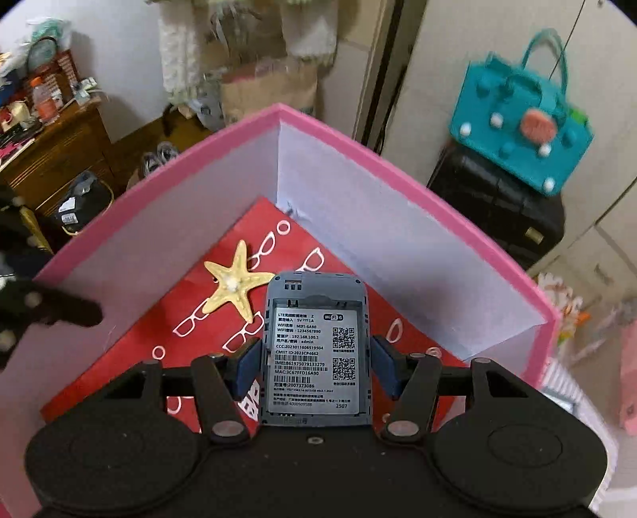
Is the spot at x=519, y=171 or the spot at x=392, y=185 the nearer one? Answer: the spot at x=392, y=185
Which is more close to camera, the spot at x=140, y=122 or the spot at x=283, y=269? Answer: the spot at x=283, y=269
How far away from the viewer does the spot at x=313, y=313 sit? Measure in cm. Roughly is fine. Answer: roughly 15 centimetres
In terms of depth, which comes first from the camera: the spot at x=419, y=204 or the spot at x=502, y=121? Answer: the spot at x=419, y=204
